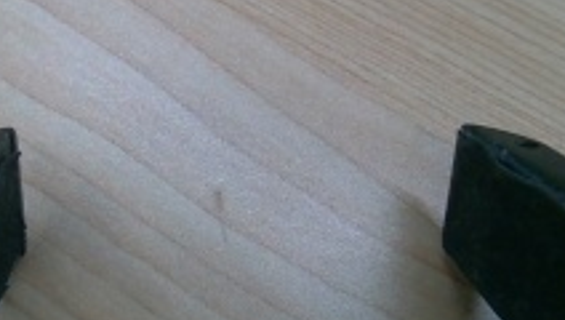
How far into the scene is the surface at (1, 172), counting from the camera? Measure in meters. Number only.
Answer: 0.077
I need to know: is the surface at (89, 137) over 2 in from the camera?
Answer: Yes.
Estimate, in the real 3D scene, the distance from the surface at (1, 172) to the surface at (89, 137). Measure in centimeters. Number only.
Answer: 3.3
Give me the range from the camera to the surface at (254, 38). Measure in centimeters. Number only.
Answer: 12.5
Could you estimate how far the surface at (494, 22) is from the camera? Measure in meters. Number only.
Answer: 0.136
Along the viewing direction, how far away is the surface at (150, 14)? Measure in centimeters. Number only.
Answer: 12.4
